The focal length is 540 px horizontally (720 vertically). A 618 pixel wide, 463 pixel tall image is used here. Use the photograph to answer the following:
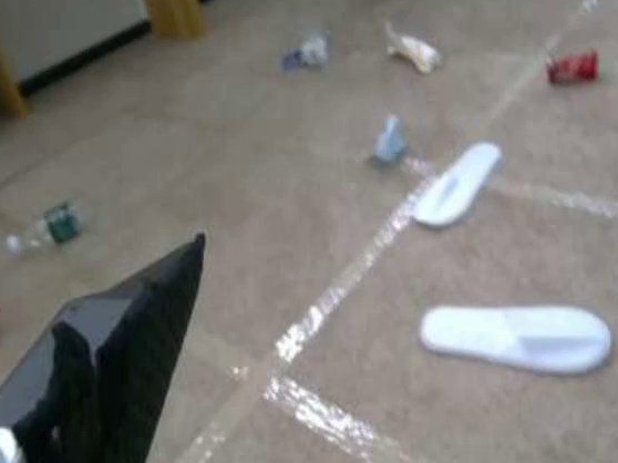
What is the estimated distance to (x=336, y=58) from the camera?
189.2cm

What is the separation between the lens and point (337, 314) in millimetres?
928

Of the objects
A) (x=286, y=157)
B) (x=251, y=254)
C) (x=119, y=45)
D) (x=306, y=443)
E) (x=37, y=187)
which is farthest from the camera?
(x=119, y=45)

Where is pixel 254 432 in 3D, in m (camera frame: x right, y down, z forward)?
(-0.076, 0.219, 0.790)

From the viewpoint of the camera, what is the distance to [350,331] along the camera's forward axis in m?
0.886

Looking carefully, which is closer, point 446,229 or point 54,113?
point 446,229

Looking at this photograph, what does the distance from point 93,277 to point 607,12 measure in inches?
61.04

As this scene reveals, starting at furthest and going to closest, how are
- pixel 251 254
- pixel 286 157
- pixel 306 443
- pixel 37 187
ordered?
pixel 37 187
pixel 286 157
pixel 251 254
pixel 306 443

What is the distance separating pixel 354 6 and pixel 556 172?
56.36 inches

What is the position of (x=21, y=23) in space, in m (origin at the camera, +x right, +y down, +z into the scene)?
(-1.188, -0.649, 2.453)

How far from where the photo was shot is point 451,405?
2.371 ft

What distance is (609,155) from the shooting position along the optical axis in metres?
1.049

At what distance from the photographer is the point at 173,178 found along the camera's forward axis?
4.931 feet

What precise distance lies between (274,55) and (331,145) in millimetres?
777

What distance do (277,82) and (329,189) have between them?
0.693 metres

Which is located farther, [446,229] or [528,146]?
[528,146]

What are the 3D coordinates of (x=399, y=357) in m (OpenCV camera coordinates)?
(0.141, 0.144, 0.814)

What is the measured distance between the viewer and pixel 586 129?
3.747 feet

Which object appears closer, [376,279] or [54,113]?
[376,279]

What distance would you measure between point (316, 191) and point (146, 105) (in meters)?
0.974

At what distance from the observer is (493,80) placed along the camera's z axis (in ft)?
4.736

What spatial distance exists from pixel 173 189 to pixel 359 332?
0.739 meters

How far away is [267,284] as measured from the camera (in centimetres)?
104.0
